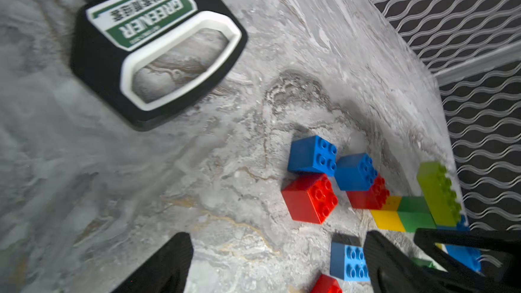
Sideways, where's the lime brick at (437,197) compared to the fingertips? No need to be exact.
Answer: Right: 178 mm.
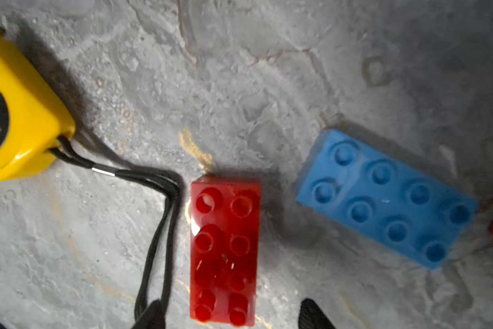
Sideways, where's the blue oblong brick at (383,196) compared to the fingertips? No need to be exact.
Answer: Right: 61 mm.
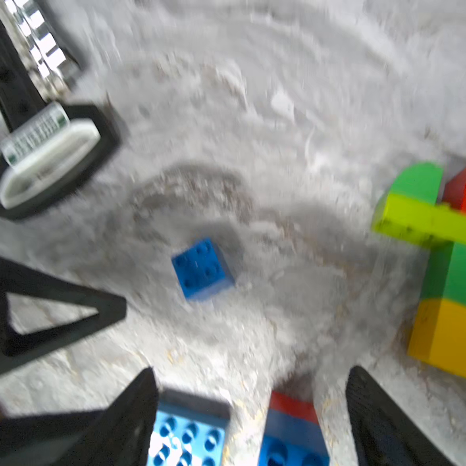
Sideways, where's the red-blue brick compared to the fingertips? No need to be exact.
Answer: Right: 17 mm.
